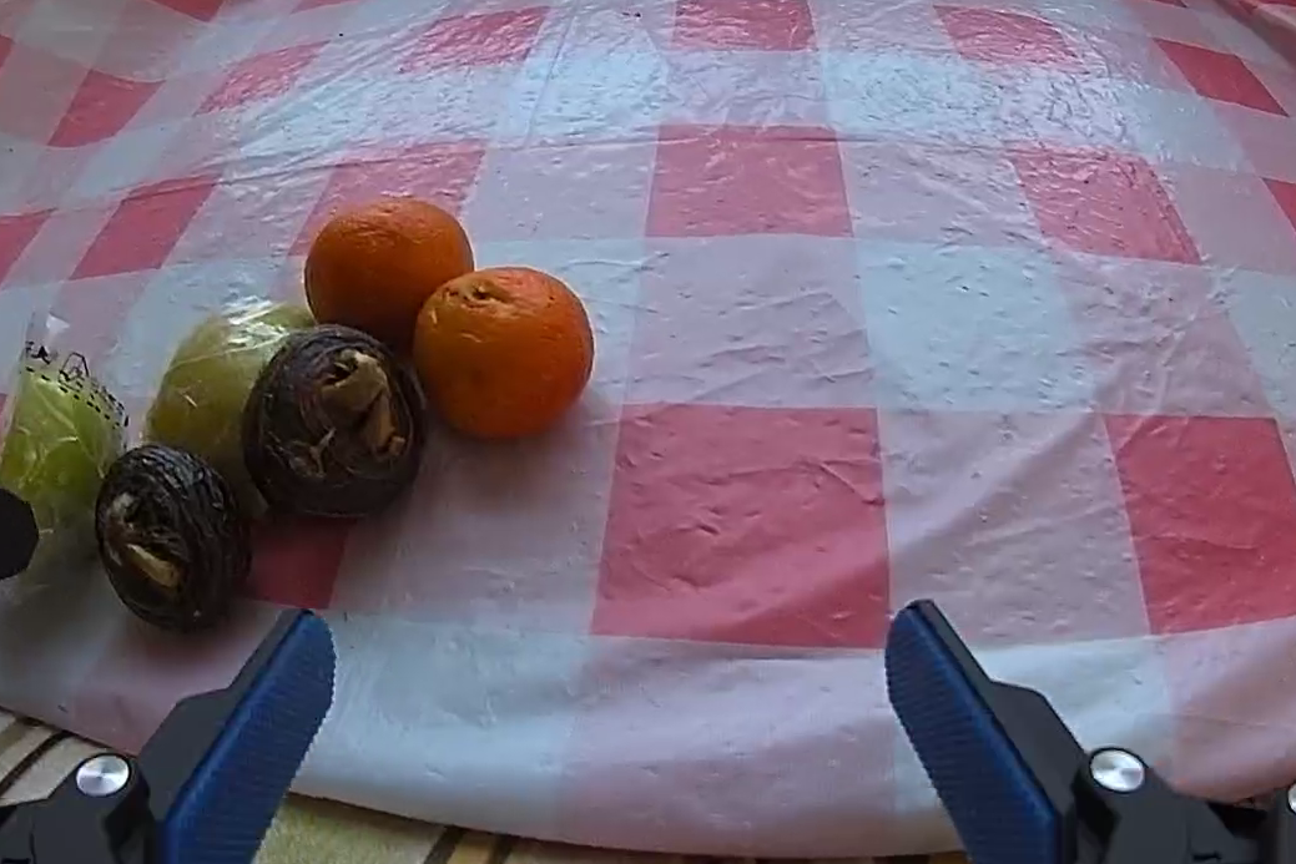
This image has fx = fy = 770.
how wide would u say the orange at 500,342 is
1.4 inches

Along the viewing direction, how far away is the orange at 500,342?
5.9 inches

